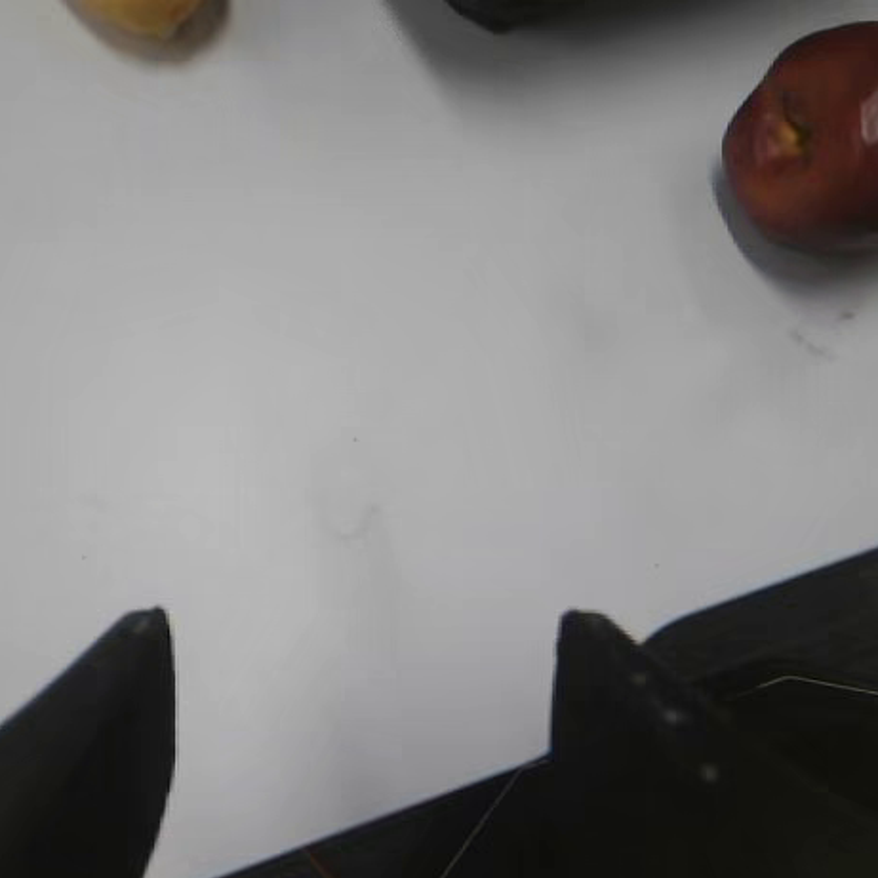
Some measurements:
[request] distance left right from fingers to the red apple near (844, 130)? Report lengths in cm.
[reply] 14.5 right
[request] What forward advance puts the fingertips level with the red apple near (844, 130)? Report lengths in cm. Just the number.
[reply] 19.2
